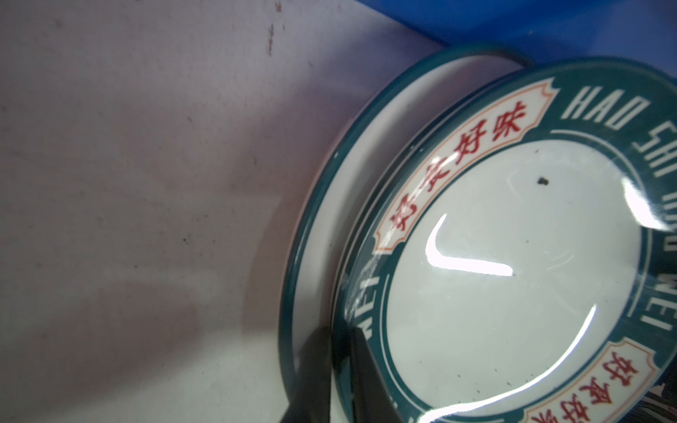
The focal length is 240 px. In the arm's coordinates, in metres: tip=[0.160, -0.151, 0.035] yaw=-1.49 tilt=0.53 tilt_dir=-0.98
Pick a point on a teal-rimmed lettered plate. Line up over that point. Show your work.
Teal-rimmed lettered plate: at (506, 291)
Spot straight below the gripper: (312, 305)
Offset right in the picture ≈ 0.093 m
Offset up in the picture ≈ 0.003 m
Picture right, in the arm's axes = (cos(yaw), sin(yaw)) = (cos(-1.49), sin(-1.49)) = (0.081, -0.997)
Picture up, in the arm's axes = (-sin(yaw), cos(yaw)) = (0.997, 0.081)
Move = offset right · picture right + offset up · picture up = 0.093 · (0.081, -0.997) + 0.003 · (0.997, 0.081) = (0.011, -0.092) m
New position = tip + move = (0.160, -0.151) + (0.011, -0.092) = (0.171, -0.243) m
Length of the move = √(0.011² + (-0.092)²) = 0.093 m
Lined up to begin with (within 0.02 m)? 0.093 ≥ 0.02, so no
